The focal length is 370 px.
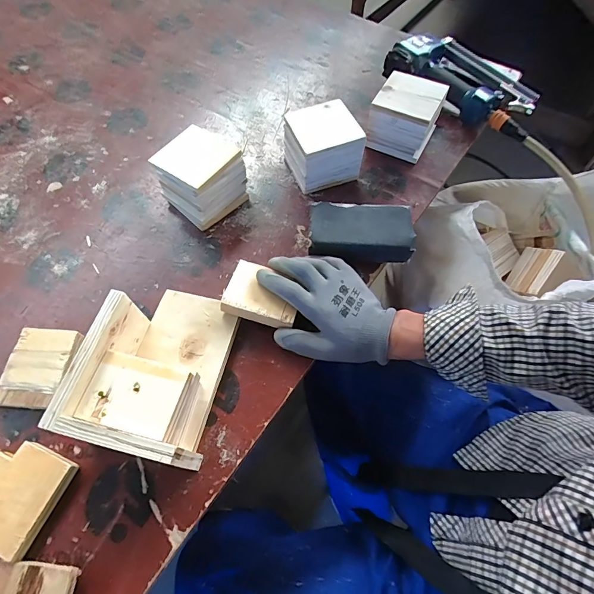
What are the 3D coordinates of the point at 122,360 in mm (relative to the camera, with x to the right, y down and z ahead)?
(-174, 63, 374)

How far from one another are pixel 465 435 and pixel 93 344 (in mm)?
475

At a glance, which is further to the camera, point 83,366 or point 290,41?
point 290,41

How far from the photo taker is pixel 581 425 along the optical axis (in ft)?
1.435

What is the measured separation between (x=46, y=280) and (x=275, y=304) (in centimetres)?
31.8

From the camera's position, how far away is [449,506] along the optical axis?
0.447 meters

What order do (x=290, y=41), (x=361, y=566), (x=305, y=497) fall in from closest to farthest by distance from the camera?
(x=361, y=566), (x=290, y=41), (x=305, y=497)

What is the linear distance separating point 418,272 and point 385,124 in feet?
0.908

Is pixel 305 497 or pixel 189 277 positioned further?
pixel 305 497

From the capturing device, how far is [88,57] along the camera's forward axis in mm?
702

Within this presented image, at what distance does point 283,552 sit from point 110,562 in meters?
0.232

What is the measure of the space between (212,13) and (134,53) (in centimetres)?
17.6

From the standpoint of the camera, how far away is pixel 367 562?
0.470 meters

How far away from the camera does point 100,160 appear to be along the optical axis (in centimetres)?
59.8

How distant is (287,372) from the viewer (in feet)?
1.445

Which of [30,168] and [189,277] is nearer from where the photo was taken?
[189,277]

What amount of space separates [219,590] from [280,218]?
0.487 metres

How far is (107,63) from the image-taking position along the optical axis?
2.301 ft

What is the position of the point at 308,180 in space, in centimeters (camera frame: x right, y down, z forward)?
(1.6, -16.8, 54.0)

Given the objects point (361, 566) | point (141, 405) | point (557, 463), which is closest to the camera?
point (141, 405)

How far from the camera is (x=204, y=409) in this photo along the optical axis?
0.412 meters

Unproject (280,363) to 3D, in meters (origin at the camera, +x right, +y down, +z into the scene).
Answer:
(-0.019, 0.080, 0.445)

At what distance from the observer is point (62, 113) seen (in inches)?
25.27
